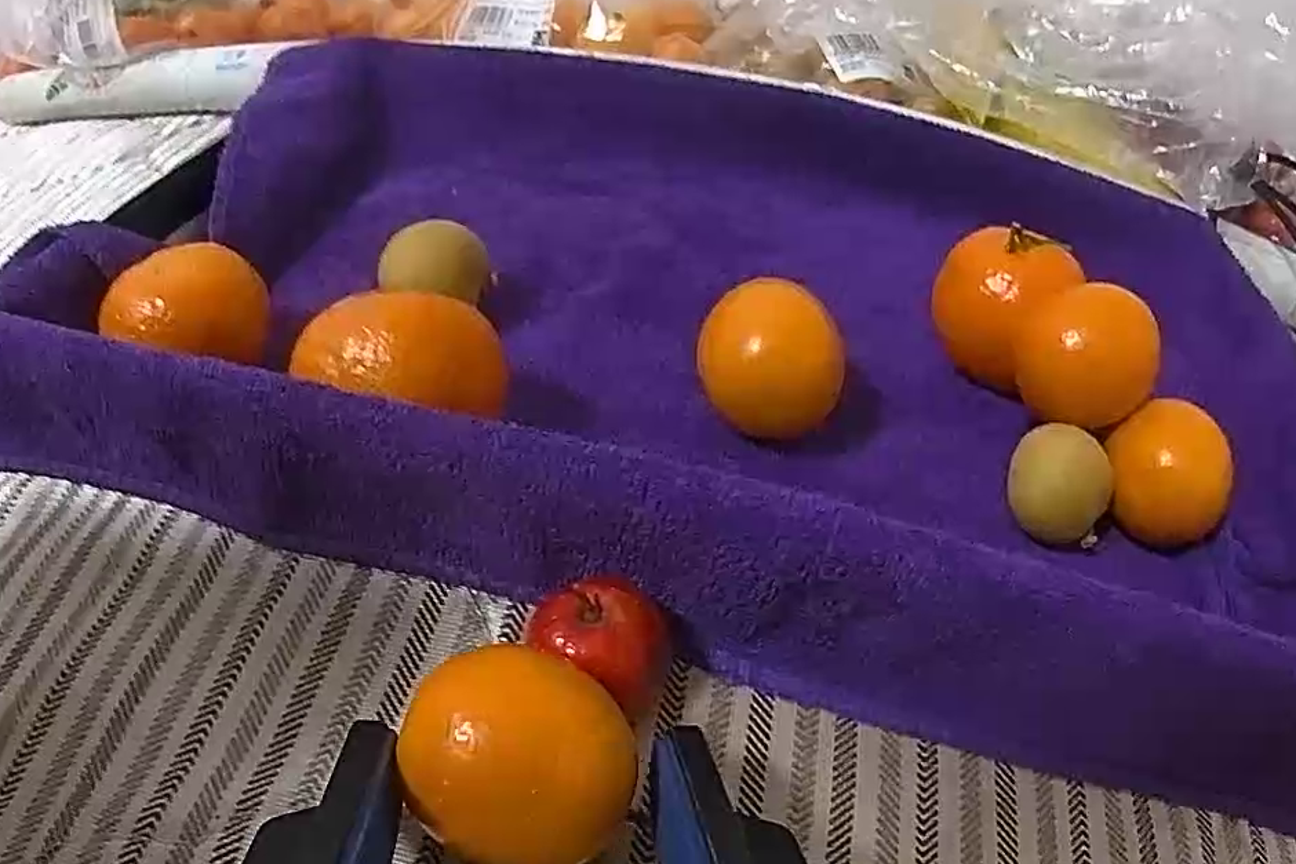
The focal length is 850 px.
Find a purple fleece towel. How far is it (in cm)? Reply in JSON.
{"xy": [1211, 673], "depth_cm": 10.6}
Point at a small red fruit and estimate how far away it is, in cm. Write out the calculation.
Position in the image: (597, 623)
Endpoints: (552, 594), (663, 675)
Size in pixels = √((663 − 552)² + (675 − 594)²) = 137 px
Real size ≈ 2.2 cm
Depth = focal length × real size ÷ size in pixels = 850 × 2.2 ÷ 137 = 13.6 cm
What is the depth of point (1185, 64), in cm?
21.9
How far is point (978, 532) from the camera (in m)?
0.162
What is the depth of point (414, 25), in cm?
36.3
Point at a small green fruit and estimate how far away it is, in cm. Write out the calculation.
Position in the image: (429, 255)
Endpoints: (384, 249), (491, 267)
Size in pixels = √((491 − 384)² + (267 − 249)²) = 109 px
Real size ≈ 2.6 cm
Depth = focal length × real size ÷ size in pixels = 850 × 2.6 ÷ 109 = 20.3 cm
